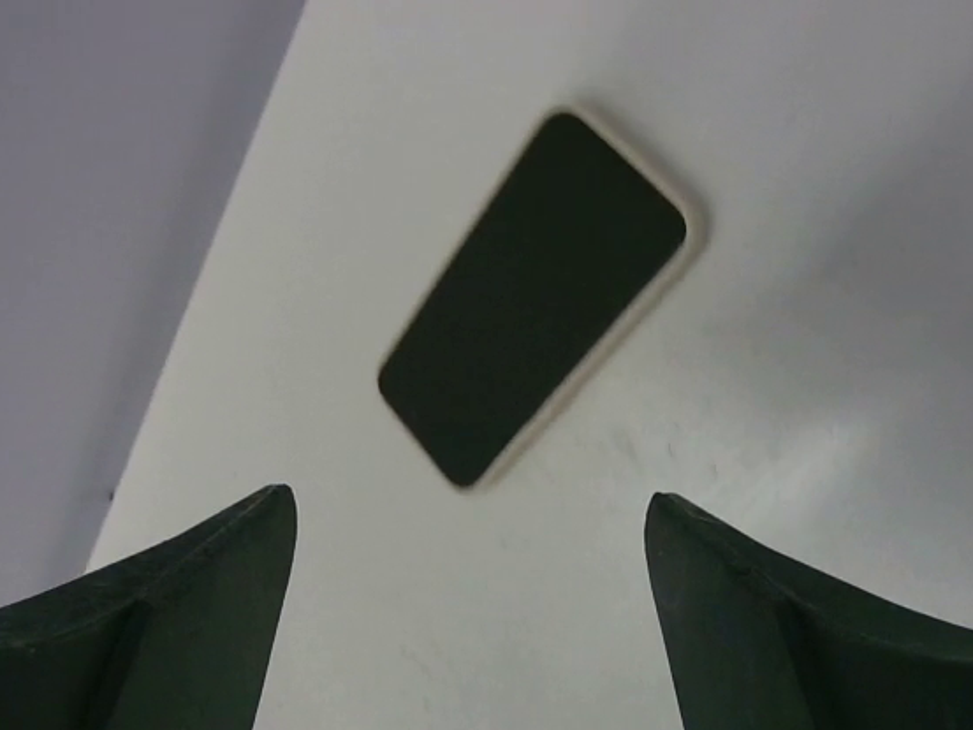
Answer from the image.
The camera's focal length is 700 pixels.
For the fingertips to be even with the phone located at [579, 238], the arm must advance 0.119 m.
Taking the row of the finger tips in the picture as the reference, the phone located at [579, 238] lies above it.
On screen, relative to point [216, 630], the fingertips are higher.
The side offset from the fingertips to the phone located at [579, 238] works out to 0.036 m to the right.
